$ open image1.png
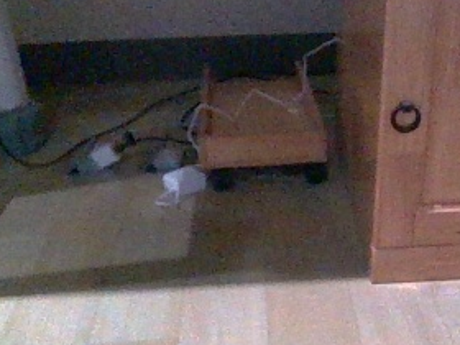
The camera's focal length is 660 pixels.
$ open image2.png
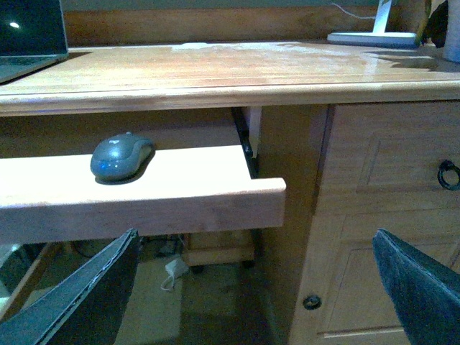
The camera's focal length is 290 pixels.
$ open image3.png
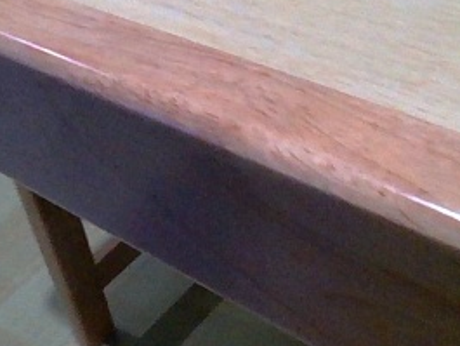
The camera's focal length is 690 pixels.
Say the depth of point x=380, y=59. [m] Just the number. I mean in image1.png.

0.88

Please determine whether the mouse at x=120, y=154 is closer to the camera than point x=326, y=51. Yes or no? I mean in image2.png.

Yes.

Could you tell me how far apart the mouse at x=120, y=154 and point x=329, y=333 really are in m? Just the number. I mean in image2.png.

0.65

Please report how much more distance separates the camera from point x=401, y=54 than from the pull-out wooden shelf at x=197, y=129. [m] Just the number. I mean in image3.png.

0.06

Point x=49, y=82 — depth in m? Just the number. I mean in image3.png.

0.13

